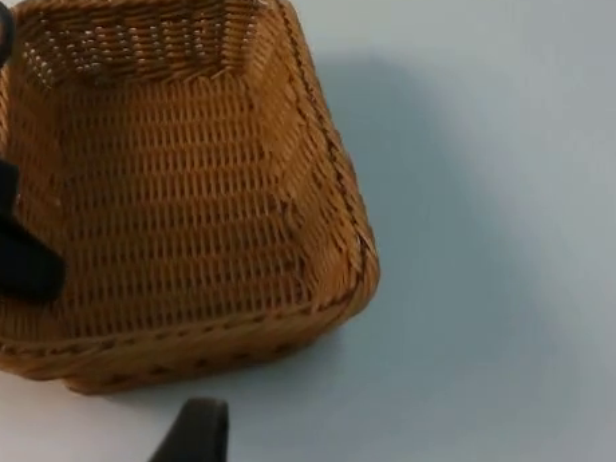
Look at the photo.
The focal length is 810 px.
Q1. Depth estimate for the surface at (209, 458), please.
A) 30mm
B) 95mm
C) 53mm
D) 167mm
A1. B) 95mm

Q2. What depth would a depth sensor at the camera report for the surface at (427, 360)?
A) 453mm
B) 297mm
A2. A) 453mm

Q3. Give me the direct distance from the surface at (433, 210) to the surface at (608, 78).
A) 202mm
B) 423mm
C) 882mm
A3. A) 202mm

